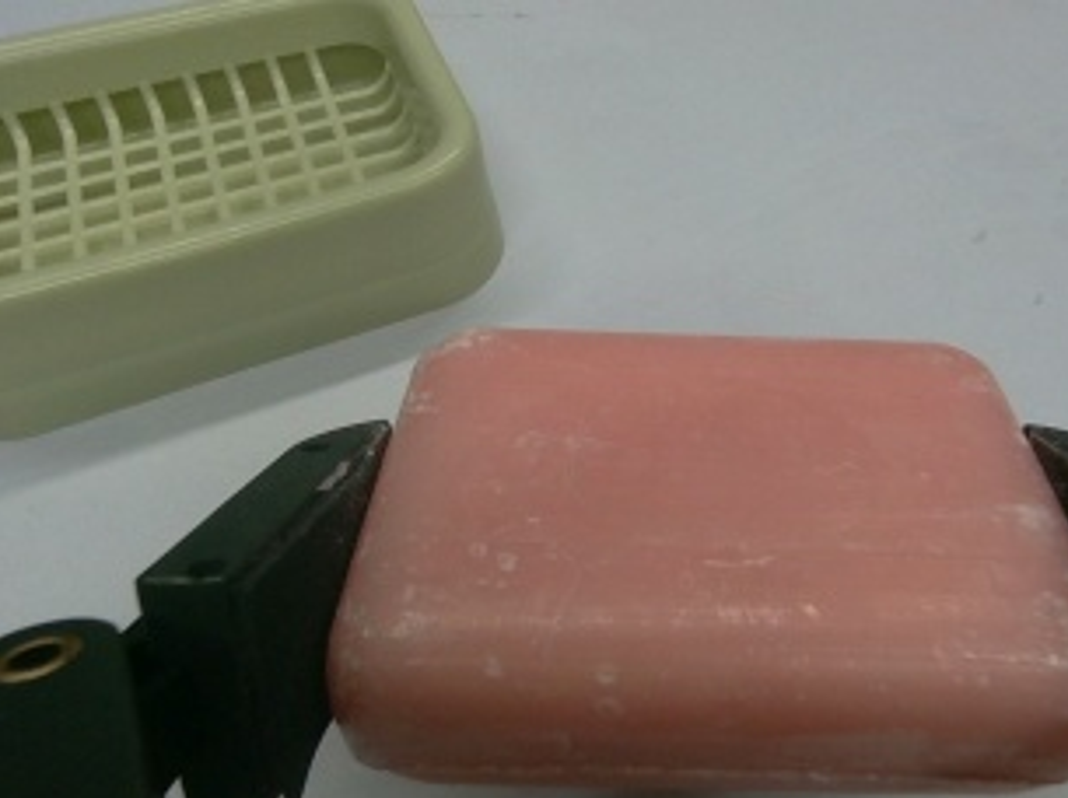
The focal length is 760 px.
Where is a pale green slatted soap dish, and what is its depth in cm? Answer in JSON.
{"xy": [187, 180], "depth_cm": 16.9}
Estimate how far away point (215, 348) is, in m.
0.15
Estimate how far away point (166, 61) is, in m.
0.18
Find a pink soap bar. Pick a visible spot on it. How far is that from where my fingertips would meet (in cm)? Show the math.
Where the fingertips would meet: pixel (691, 470), depth: about 11.4 cm
Pink soap bar: pixel (723, 575), depth: about 7.1 cm
Forward = object depth - fingertip depth = 7.1 - 11.4 = -4.3 cm
Right of the fingertips: about -0.1 cm
Down from the fingertips: about 0.7 cm
Straight-line distance = sqrt(forward^2 + right^2 + down^2) = sqrt((-4.3)^2 + (-0.1)^2 + 0.7^2) = 4.4 cm
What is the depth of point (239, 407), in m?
0.16
